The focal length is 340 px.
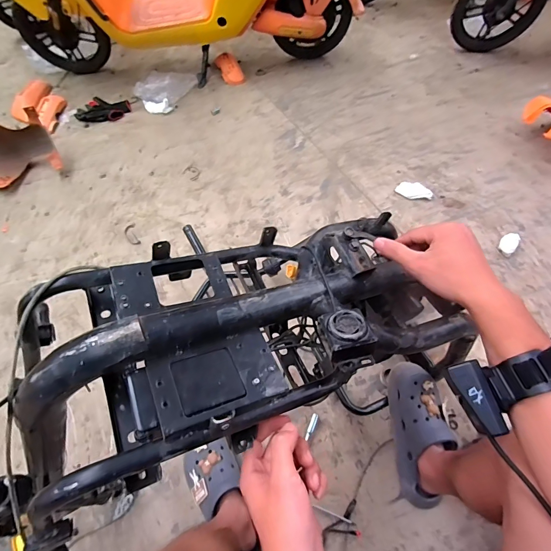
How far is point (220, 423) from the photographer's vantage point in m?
0.286

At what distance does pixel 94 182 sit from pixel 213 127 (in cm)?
51.6

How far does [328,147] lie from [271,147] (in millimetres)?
222

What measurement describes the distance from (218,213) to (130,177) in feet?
1.283

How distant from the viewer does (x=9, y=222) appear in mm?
1170

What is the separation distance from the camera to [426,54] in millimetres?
1683

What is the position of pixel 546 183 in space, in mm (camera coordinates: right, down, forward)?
(932, -317, 1184)

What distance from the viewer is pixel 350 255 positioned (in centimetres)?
42.9

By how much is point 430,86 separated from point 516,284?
1081mm

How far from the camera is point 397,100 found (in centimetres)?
148.0

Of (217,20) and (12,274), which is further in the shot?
(217,20)

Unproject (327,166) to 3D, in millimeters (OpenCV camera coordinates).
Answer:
(192, -406, 1280)

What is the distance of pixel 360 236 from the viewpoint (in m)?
0.428

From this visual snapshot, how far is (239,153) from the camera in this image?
52.84 inches

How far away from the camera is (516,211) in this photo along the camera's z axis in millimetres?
1134

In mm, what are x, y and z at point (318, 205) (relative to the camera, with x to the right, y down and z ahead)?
(144, -237, 1165)

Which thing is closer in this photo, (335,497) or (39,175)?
(335,497)

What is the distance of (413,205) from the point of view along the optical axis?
1.148 metres

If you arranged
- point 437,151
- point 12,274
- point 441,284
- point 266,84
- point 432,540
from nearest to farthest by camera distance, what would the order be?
point 441,284 < point 432,540 < point 12,274 < point 437,151 < point 266,84

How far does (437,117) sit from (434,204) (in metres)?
0.523

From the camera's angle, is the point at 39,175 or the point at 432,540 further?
the point at 39,175

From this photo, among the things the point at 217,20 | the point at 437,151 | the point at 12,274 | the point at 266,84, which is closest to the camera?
the point at 12,274

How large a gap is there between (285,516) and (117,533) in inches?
23.97
